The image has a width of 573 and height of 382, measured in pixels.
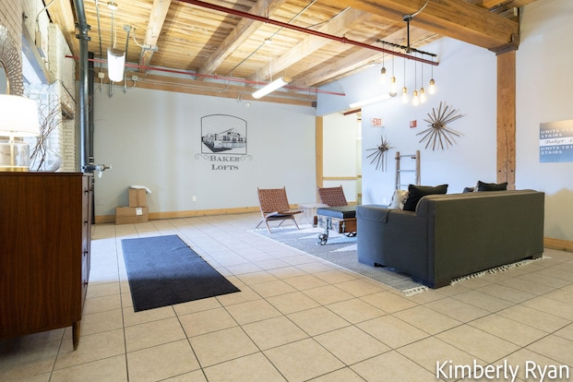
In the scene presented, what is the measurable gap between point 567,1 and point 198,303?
5.88 meters

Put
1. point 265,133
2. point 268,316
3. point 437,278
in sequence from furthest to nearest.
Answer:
1. point 265,133
2. point 437,278
3. point 268,316

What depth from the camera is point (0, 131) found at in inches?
80.5

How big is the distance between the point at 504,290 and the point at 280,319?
2.09 metres

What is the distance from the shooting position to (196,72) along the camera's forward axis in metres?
7.95

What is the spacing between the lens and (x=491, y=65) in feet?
17.2

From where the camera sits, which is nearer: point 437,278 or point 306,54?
point 437,278

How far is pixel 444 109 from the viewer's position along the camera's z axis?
595 cm

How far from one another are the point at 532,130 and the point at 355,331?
436 centimetres

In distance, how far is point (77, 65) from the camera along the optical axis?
6593mm

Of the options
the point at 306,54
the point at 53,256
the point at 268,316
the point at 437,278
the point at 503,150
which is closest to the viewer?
the point at 53,256

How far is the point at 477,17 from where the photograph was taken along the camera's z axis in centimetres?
436

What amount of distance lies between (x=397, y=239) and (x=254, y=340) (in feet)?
6.04

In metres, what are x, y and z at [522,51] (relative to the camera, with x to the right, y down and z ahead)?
(3.45, -2.04, 4.82)

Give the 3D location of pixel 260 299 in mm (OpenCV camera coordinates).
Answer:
(-221, 925, 2781)

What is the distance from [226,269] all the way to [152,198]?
15.1ft

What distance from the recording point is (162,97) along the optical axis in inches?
298

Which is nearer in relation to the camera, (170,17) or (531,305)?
(531,305)

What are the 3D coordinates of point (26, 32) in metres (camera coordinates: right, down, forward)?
(-2.65, -1.61, 3.32)

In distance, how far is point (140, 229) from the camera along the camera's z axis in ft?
20.5

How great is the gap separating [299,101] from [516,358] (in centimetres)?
829

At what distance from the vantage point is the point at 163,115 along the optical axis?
759 centimetres
